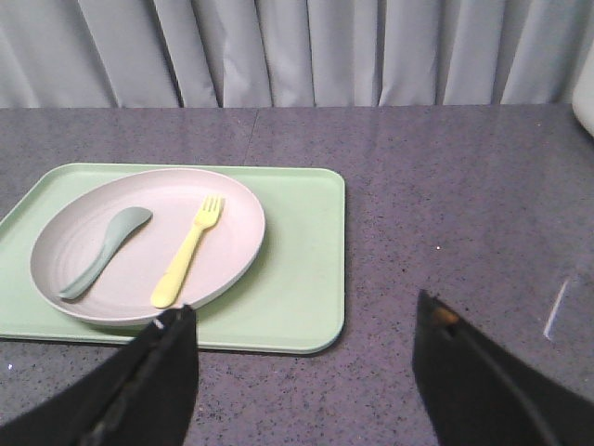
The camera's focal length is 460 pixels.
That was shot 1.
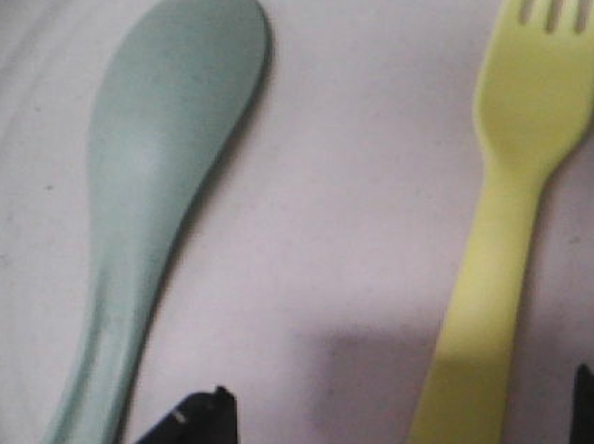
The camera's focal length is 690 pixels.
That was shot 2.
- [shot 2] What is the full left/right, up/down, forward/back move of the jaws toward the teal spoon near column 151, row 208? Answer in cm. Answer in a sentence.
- For the jaws to reach the teal spoon near column 151, row 208, they need to travel 5.4 centimeters left, 2.6 centimeters up and 4.6 centimeters forward.
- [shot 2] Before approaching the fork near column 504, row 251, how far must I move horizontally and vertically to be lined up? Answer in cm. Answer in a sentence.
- Lining the jaws up with the fork near column 504, row 251 requires a translation of 2.2 centimeters right and 1.9 centimeters up.
